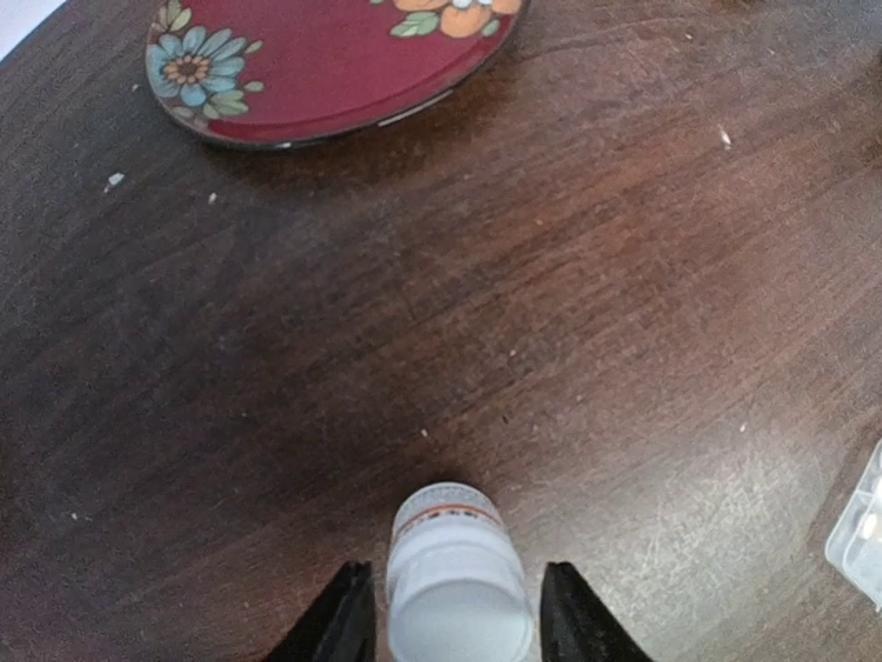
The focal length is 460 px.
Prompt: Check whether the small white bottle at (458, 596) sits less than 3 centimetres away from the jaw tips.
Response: Yep

